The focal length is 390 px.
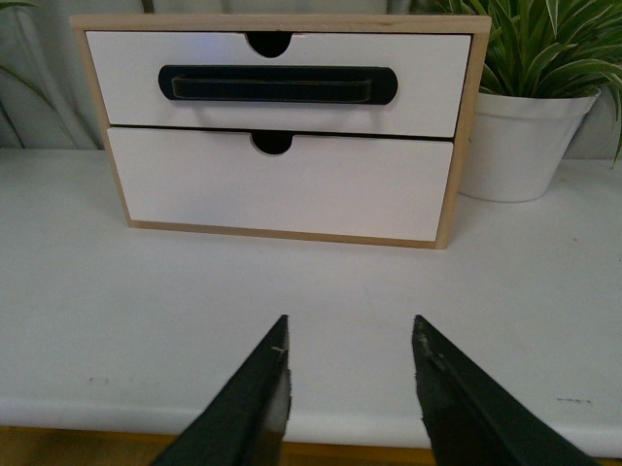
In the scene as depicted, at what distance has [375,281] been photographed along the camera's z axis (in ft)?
1.161

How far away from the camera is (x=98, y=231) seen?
1.424ft

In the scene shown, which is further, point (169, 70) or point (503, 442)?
point (169, 70)

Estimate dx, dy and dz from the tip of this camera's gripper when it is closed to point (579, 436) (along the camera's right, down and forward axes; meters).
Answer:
(0.152, 0.096, 0.129)

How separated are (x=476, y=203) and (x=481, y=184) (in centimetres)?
2.4

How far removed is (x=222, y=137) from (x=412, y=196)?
0.186 meters

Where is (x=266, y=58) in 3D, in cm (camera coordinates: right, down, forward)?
(-3.7, -14.7, 31.6)

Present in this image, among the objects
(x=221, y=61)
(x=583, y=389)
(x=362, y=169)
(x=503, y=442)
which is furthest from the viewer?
(x=362, y=169)

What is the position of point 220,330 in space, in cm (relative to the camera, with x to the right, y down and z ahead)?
(-7.1, 7.3, 30.2)

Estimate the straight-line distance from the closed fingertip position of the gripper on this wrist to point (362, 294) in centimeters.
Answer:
24.2

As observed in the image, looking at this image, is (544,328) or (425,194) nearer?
(544,328)

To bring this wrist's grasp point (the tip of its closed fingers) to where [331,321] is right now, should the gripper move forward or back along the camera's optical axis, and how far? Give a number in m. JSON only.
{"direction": "forward", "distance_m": 0.209}

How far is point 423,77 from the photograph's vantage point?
1.011 feet

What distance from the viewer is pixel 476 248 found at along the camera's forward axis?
1.316 feet

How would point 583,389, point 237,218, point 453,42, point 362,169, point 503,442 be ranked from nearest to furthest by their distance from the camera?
point 503,442, point 583,389, point 453,42, point 362,169, point 237,218

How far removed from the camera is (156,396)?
0.251 m

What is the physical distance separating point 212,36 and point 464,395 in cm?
33.0

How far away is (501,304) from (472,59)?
0.660 feet

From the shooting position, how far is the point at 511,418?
0.065 meters

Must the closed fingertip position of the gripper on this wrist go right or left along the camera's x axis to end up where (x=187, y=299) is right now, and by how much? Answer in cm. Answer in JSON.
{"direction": "left", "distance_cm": 11.5}

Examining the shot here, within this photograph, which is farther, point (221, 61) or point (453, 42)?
point (221, 61)

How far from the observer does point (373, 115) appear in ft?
1.077

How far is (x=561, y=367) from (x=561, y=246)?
0.599 ft

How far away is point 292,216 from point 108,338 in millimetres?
195

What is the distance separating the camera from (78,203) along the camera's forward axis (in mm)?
496

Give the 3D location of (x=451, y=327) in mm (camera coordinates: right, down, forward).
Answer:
(110, 71, 304)

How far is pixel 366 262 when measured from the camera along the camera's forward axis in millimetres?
378
